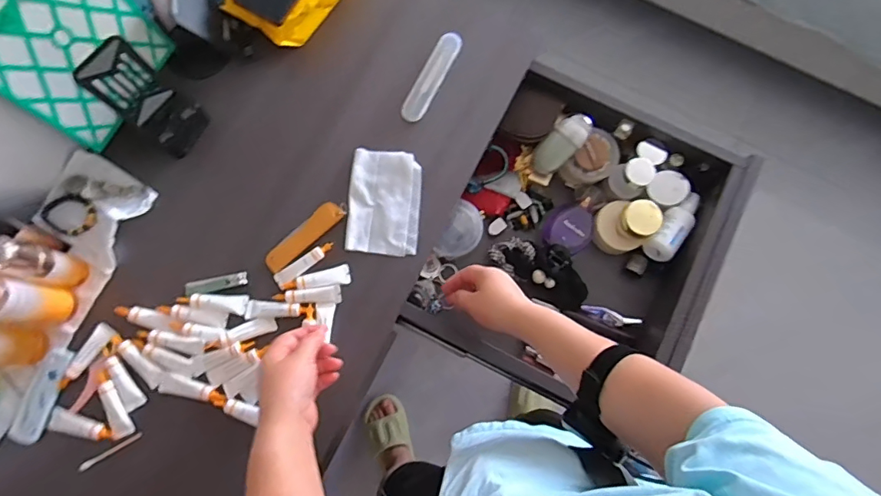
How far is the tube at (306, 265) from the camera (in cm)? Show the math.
Edges: (278, 285), (332, 242)
Physical size ≈ 8.7 cm
Size in pixels = √((332 - 278)² + (285 - 242)²) = 69 px
Focal length ≈ 500 px
Distance = focal length · physical size / size in pixels = 500 · 8.7 / 69 = 63.0 cm
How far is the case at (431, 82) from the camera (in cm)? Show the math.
Edges: (456, 33), (406, 121)
Physical size ≈ 14.0 cm
Size in pixels = √((456 - 406)² + (121 - 33)²) = 101 px
Distance = focal length · physical size / size in pixels = 500 · 14.0 / 101 = 69.3 cm
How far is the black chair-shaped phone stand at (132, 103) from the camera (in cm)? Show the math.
Edges: (90, 53), (198, 140)
Physical size ≈ 16.2 cm
Size in pixels = √((198 - 90)² + (140 - 53)²) = 139 px
Distance = focal length · physical size / size in pixels = 500 · 16.2 / 139 = 58.3 cm
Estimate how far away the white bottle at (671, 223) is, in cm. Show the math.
Edges: (696, 193), (652, 260)
Physical size ≈ 11.7 cm
Size in pixels = √((696 - 652)² + (260 - 193)²) = 80 px
Distance = focal length · physical size / size in pixels = 500 · 11.7 / 80 = 73.1 cm
